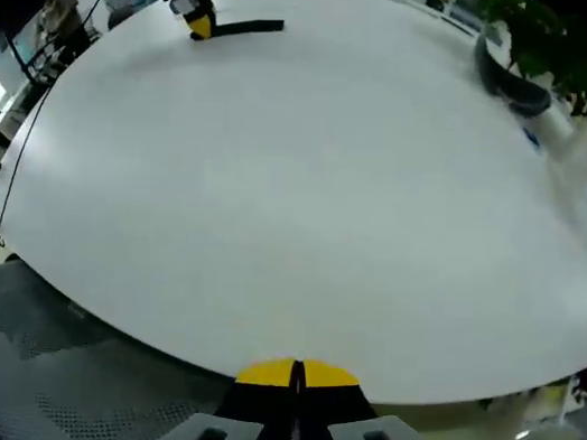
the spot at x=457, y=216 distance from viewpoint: 6.5 inches
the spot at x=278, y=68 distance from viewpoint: 9.1 inches
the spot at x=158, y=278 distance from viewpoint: 5.7 inches
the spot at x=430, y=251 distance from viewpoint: 6.1 inches
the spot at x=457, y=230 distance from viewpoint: 6.4 inches
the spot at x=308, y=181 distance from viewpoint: 6.8 inches
